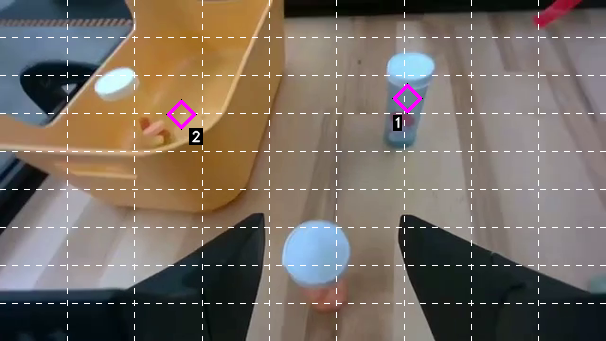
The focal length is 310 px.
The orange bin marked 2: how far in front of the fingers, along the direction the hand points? 17.0 cm
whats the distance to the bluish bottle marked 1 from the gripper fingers 10.9 cm
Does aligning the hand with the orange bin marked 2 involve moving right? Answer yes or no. no
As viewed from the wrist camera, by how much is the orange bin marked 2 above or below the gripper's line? 1.3 cm up
